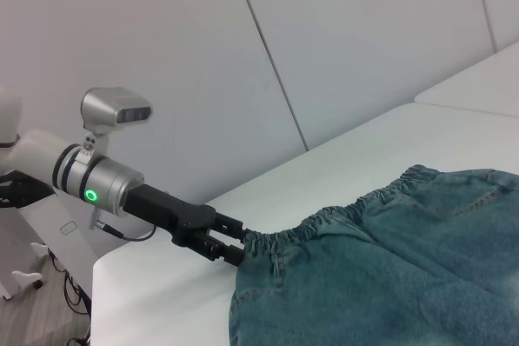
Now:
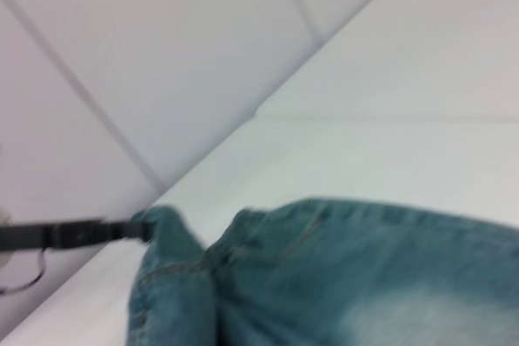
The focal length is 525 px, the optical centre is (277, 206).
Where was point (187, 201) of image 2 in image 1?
[336, 159]
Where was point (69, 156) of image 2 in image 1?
[242, 91]
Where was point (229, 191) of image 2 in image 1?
[383, 159]
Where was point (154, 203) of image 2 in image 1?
[300, 156]
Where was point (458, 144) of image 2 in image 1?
out of view
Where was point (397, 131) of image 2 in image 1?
out of view
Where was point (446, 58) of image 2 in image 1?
out of view
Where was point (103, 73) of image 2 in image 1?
[294, 22]
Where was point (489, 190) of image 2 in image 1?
out of view
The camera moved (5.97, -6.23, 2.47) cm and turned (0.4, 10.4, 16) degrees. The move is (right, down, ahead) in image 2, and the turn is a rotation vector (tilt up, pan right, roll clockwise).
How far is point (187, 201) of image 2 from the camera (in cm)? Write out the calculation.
Same point in image 1: (336, 159)
Lens distortion: small
Without the rotation = (336, 159) rotated by (-0.4, -10.4, -16) degrees = (227, 162)
Shift in x = 227 - 187 = 40 px
Pixels from centre = 227 - 277 = -50 px
Depth = (focal length * move right - pixels from centre * move ahead) / shift = (525 * 5.97 - (-50) * 2.47) / 40 = (3134.25 - (-123.5)) / 40 = 3257.75 / 40 = 81.4 cm
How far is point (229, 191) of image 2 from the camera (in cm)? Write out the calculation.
Same point in image 1: (383, 159)
Lens distortion: small
Without the rotation = (383, 159) rotated by (-0.4, -10.4, -16) degrees = (271, 150)
Shift in x = 271 - 229 = 42 px
Pixels from centre = 271 - 277 = -6 px
Depth = (focal length * move right - pixels from centre * move ahead) / shift = (525 * 5.97 - (-6) * 2.47) / 42 = (3134.25 - (-14.82)) / 42 = 3149.07 / 42 = 75.0 cm
